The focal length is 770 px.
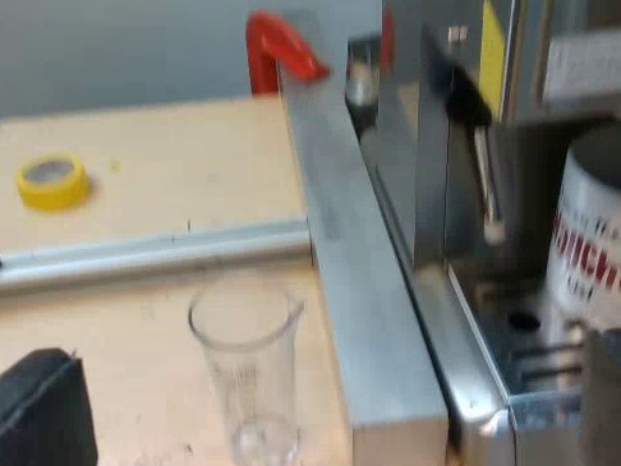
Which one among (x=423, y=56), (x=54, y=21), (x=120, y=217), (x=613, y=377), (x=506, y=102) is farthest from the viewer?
(x=54, y=21)

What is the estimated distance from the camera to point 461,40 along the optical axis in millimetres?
336

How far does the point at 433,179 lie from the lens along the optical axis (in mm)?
453

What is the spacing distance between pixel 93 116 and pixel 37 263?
0.250 meters

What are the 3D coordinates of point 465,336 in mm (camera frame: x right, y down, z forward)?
(89, 59, 443)

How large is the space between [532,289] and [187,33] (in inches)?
23.20

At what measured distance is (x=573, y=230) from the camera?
16.33 inches

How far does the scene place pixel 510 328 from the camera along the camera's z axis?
0.443 m

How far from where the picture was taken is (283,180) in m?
0.670

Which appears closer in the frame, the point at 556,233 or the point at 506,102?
the point at 506,102

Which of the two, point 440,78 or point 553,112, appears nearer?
point 553,112

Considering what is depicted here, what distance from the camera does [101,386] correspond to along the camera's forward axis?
1.646 ft

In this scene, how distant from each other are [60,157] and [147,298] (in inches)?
7.22

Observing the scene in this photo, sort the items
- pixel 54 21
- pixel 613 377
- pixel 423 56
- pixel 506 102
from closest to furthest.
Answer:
pixel 613 377 < pixel 506 102 < pixel 423 56 < pixel 54 21

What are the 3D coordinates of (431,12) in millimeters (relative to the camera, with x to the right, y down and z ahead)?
(59, -109, 380)

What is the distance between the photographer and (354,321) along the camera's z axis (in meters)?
0.464

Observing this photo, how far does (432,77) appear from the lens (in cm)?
41.2

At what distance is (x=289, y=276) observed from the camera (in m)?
0.567

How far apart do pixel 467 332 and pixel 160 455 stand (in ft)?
0.631

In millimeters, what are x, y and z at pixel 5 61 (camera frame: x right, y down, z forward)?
(-344, -194, 884)

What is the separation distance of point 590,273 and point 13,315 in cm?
39.0

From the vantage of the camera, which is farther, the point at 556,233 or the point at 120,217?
the point at 120,217

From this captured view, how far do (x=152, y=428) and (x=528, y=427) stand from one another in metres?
0.221
